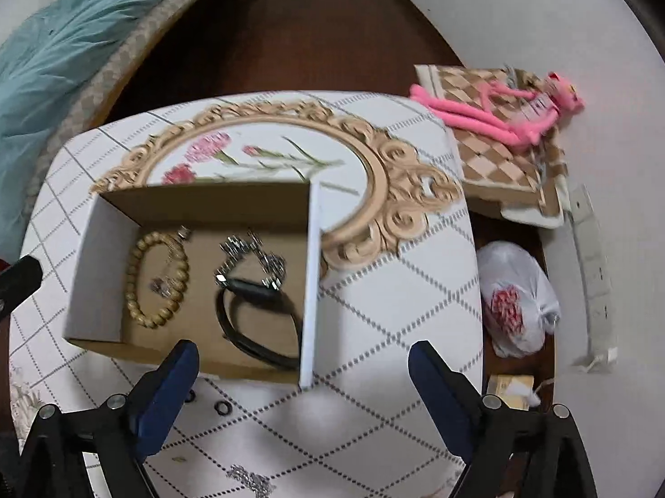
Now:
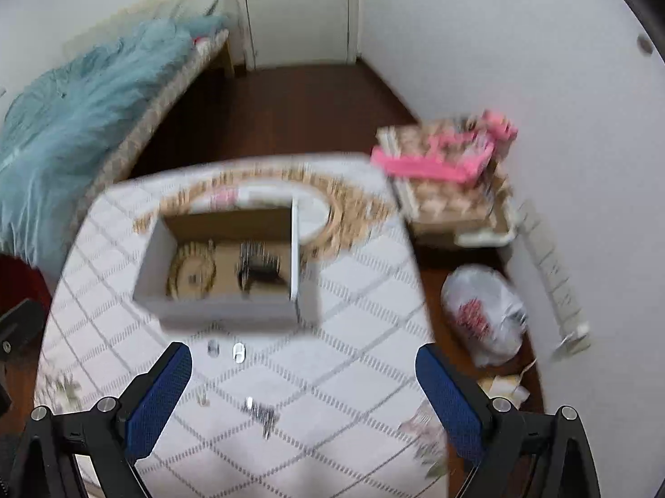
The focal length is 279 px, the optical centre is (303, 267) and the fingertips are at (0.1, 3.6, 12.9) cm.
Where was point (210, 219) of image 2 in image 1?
[180, 195]
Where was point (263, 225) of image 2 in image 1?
[264, 208]
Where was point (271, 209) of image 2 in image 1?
[277, 183]
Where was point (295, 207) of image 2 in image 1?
[316, 186]
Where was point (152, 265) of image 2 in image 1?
[91, 274]
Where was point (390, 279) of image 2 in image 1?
[452, 303]
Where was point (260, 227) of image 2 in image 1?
[258, 211]
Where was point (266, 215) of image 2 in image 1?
[268, 192]
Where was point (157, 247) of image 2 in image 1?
[97, 244]
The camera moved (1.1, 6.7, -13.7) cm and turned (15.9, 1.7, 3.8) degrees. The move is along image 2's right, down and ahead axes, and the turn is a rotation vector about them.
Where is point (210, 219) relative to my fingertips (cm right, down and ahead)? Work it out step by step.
Match in image 1: (180, 195)
Lens distortion: noticeable, but triangulation still works here
Corrected for the turn = (180, 195) rotated by (-15.9, -1.7, -3.8) degrees = (172, 282)
Shift in y = 282 − 219 = 63 px
Pixels from centre = 282 − 267 = 15 px
Depth = (focal length × move down − pixels from centre × move ahead) ÷ shift = (279 × 6.7 − 15 × (-13.7)) ÷ 63 = (1869.3 − (-205.5)) ÷ 63 = 2074.8 ÷ 63 = 32.9 cm
Right of the camera ≈ -11.6 cm
Down from the camera ≈ -5.9 cm
From the fingertips = (right, down, depth) − fingertips = (-11.6, -5.9, 32.9) − (0.1, 3.6, 12.9) = (-11.7, -9.5, 20.0) cm
Would closing now pinch that exact spot? no
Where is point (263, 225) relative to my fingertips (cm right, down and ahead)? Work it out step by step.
Match in image 1: (264, 208)
Lens distortion: small
Corrected for the turn = (264, 208) rotated by (-15.9, -1.7, -3.8) degrees = (255, 289)
Shift in y = 289 − 225 = 64 px
Pixels from centre = 289 − 267 = 22 px
Depth = (focal length × move down − pixels from centre × move ahead) ÷ shift = (279 × 6.7 − 22 × (-13.7)) ÷ 64 = (1869.3 − (-301.4)) ÷ 64 = 2170.7 ÷ 64 = 33.9 cm
Right of the camera = (x − centre x) × depth ÷ focal length = (263 − 303) × 33.9 ÷ 279 = -4.9 cm
Down from the camera = (y − centre y) × depth ÷ focal length = (225 − 267) × 33.9 ÷ 279 = -5.1 cm
From the fingertips = (right, down, depth) − fingertips = (-4.9, -5.1, 33.9) − (0.1, 3.6, 12.9) = (-5.0, -8.7, 21.0) cm
Would closing now pinch that exact spot? no
